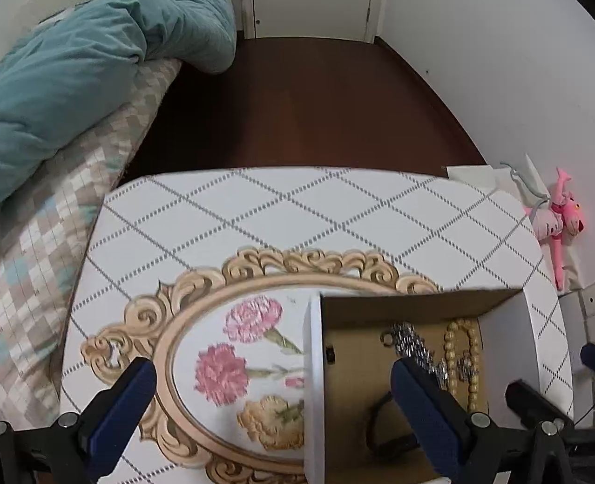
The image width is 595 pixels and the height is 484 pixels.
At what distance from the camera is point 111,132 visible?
350 millimetres

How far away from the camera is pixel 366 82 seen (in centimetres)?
133.9

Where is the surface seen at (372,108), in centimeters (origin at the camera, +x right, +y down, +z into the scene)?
(35.3, -61.9, 119.2)

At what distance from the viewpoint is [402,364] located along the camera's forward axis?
100 mm

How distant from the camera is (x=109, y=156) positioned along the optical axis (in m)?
0.332

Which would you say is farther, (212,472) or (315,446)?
(212,472)

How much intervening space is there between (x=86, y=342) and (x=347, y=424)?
0.241m

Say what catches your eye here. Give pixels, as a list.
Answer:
- teal duvet (13,112)
- silver chain (413,345)
- beige bead bracelet (462,359)
- black ring-shaped band (380,429)

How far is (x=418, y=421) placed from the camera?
0.078 metres

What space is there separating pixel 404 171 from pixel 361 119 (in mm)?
323

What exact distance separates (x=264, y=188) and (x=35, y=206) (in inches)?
11.52

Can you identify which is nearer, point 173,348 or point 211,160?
point 173,348

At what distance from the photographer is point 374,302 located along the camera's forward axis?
7.02 inches

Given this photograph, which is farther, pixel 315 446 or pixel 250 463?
pixel 250 463

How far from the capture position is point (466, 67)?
35.98 inches

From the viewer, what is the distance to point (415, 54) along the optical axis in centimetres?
130.8

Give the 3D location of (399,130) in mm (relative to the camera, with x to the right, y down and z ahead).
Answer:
(444, -491, 1125)

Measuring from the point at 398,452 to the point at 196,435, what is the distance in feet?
0.517
